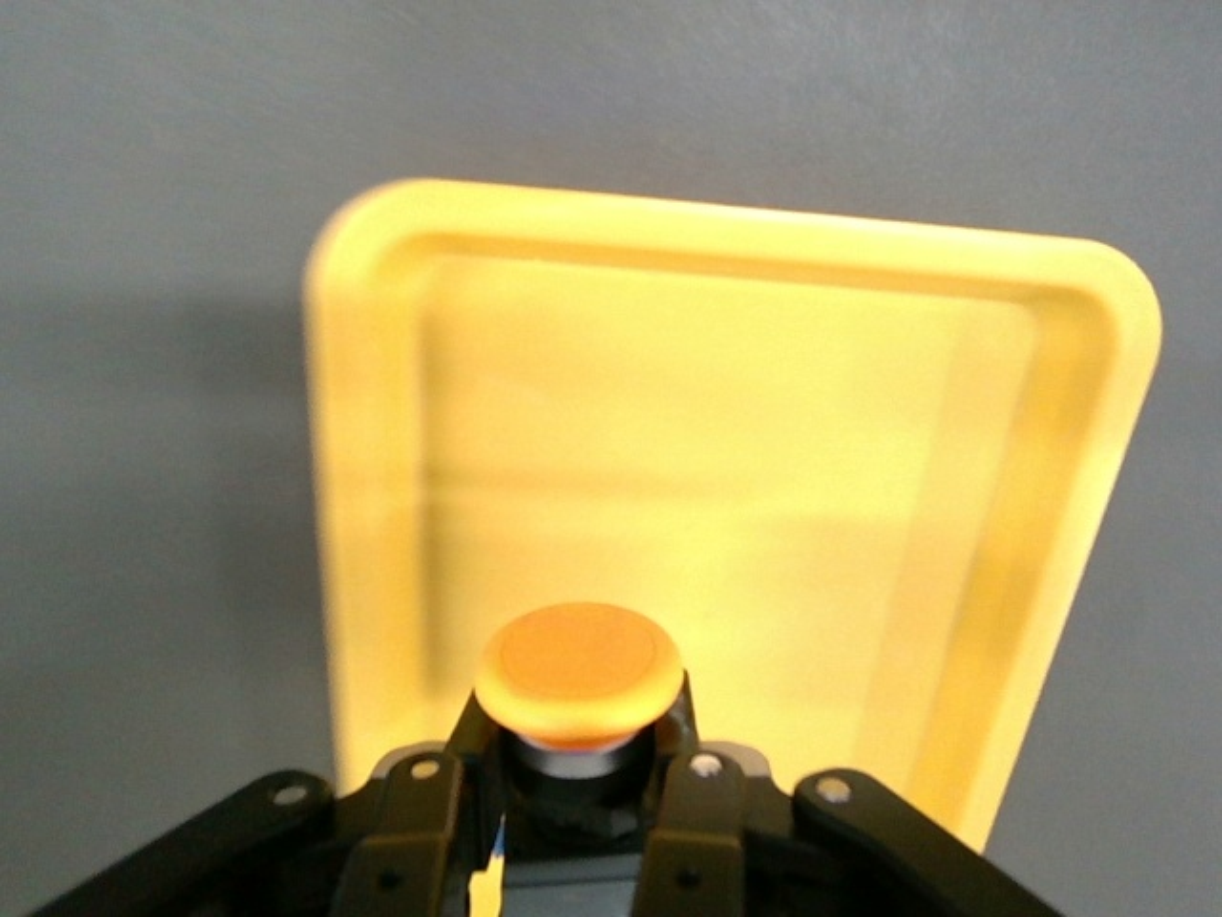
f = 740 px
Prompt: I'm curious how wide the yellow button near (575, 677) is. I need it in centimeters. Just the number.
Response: 3.6

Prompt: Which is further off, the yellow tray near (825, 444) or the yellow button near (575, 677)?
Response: yellow tray

